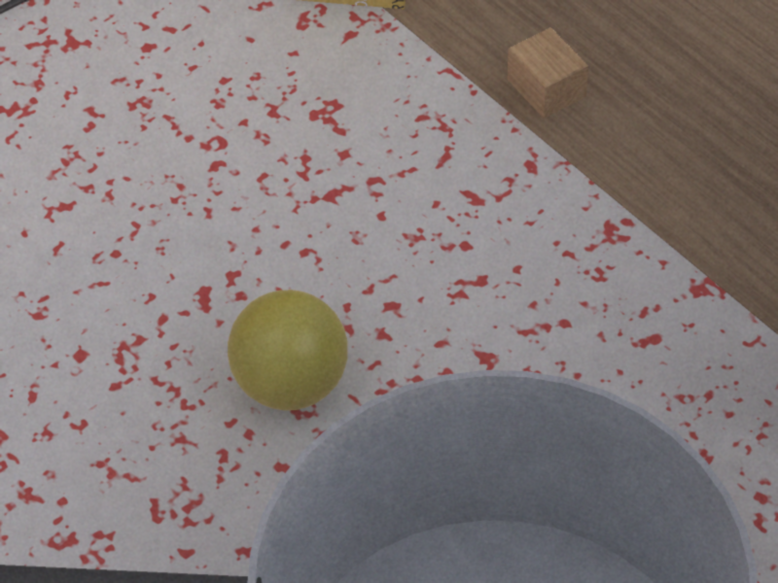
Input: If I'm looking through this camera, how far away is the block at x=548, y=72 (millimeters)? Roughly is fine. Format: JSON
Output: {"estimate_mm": 1160}
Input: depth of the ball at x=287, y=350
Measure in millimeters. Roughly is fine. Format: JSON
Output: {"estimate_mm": 1026}
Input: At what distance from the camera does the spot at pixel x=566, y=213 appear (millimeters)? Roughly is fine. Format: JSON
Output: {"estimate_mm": 1137}
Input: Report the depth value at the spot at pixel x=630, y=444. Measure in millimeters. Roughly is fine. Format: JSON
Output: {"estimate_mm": 944}
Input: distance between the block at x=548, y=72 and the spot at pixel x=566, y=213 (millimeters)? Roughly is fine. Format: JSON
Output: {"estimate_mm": 78}
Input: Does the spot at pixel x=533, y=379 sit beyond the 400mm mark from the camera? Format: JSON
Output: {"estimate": true}
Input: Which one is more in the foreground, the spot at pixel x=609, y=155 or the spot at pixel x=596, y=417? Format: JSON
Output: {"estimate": "spot at pixel x=596, y=417"}
